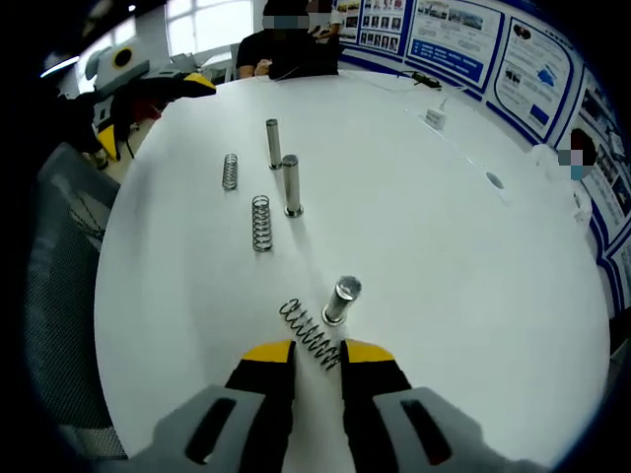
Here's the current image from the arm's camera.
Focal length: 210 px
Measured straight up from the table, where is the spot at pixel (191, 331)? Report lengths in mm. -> 0mm
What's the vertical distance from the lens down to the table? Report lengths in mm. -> 142mm
